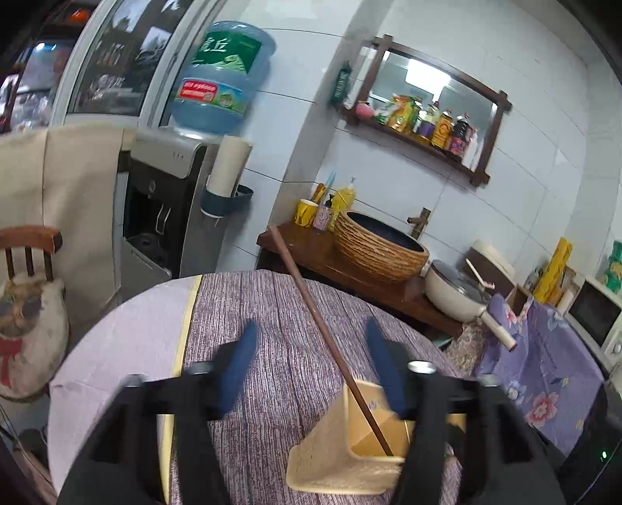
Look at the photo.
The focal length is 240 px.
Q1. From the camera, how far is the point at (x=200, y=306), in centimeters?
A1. 37.4

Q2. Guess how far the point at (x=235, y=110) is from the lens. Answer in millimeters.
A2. 594

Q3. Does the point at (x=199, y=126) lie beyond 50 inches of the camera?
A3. No

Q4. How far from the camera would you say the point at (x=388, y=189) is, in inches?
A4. 41.0

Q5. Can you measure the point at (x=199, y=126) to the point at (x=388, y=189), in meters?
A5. 0.840

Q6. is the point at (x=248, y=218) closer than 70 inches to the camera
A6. Yes

